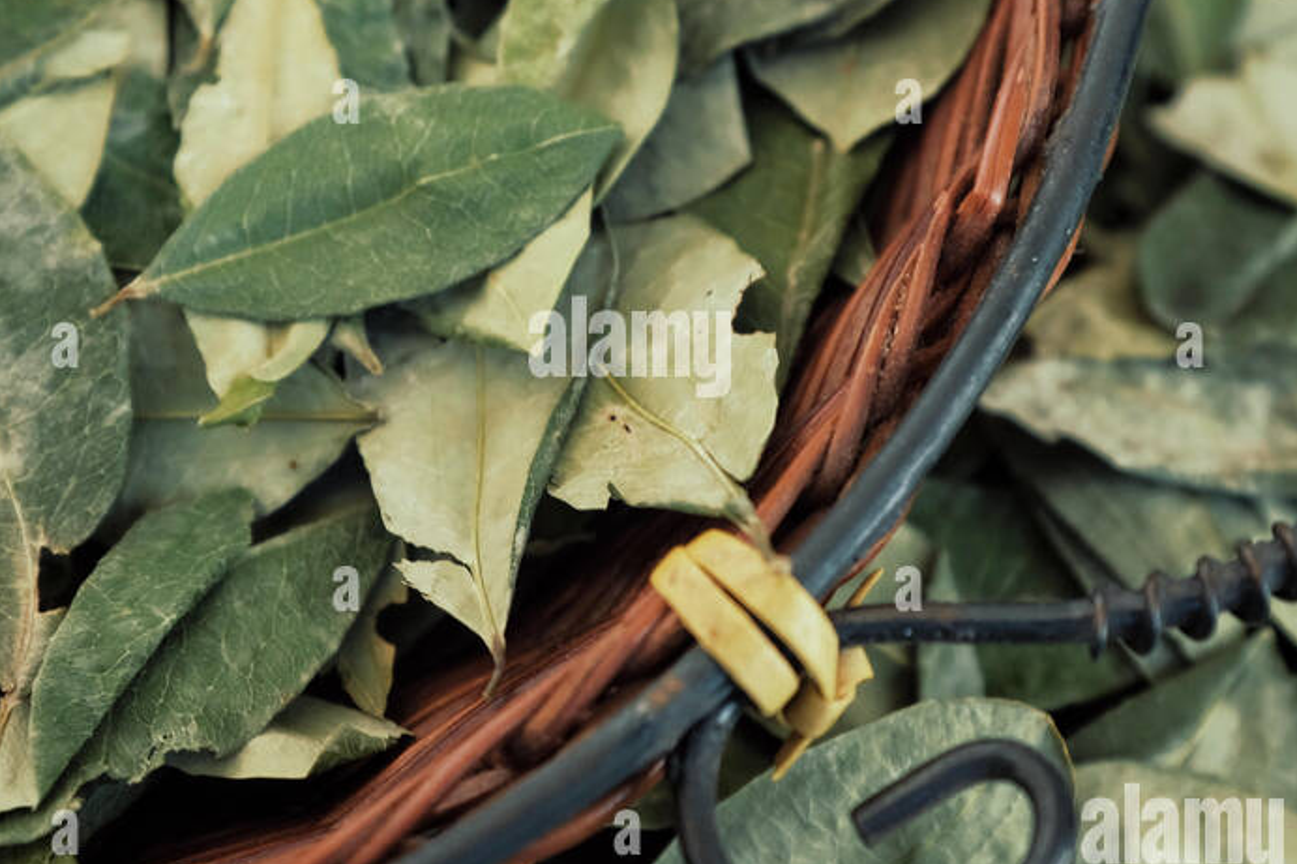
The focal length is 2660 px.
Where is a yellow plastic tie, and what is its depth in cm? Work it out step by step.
Position in the image: (758, 625)
Edges: (677, 546), (840, 707)
Size in the image = sqrt((840 - 677)^2 + (707 - 546)^2) = 229 px
True size ≈ 1.7 cm
Distance = focal length * true size / size in the image = 2660 * 1.7 / 229 = 19.7 cm
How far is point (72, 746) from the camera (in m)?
0.208
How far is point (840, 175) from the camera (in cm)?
23.6
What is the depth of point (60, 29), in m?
0.230
